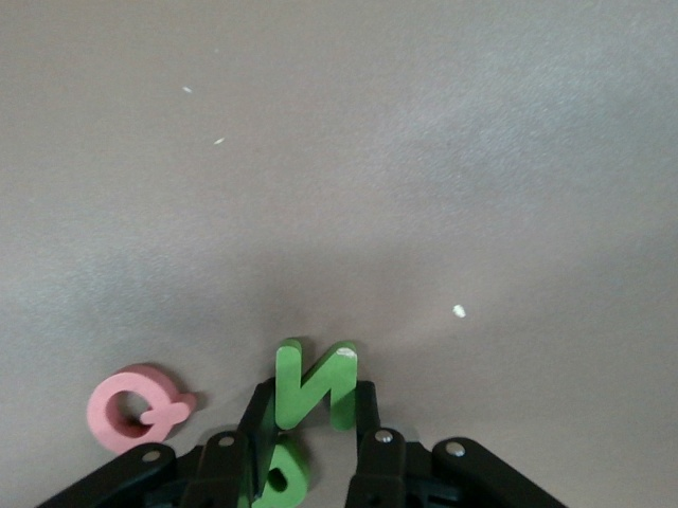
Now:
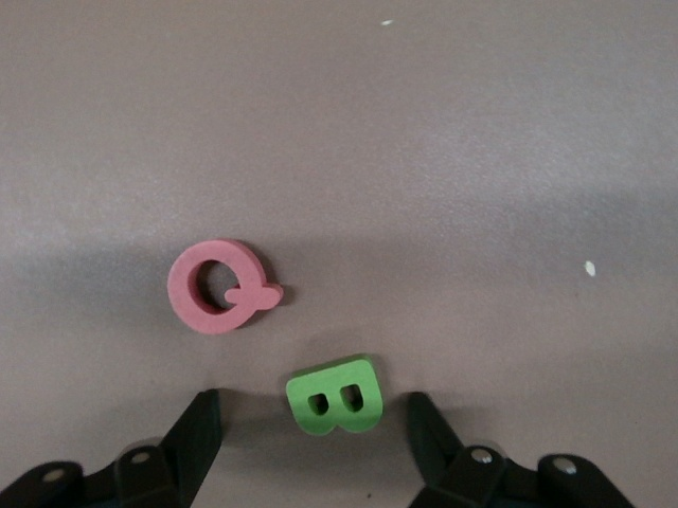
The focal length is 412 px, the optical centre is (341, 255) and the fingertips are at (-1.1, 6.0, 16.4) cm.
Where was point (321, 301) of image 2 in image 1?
[233, 397]
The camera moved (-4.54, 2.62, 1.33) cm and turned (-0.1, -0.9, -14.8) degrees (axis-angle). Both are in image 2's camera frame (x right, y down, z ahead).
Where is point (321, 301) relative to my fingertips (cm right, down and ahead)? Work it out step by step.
Match in image 1: (233, 397)
Lens distortion: small
Corrected for the turn = (233, 397) rotated by (0.1, 0.9, 14.8) degrees = (208, 364)
Shift in x = 208 - 321 = -113 px
Pixels from centre = 208 - 341 = -133 px
Depth = (focal length * move right - pixels from centre * move ahead) / shift = (412 * (-4.54) - (-133) * 1.33) / (-113) = (-1870.48 - (-176.89)) / (-113) = -1693.59 / (-113) = 15.0 cm
Right of the camera = (x - centre x) * depth / focal length = (321 - 341) * 15.0 / 412 = -0.7 cm
Down from the camera = (y - centre y) * depth / focal length = (301 - 255) * 15.0 / 412 = 1.7 cm
From the fingertips = (right, down, depth) - fingertips = (-0.7, 1.7, 15.0) - (-1.1, 6.0, 16.4) = (0.4, -4.3, -1.4) cm
Between the fingers? no
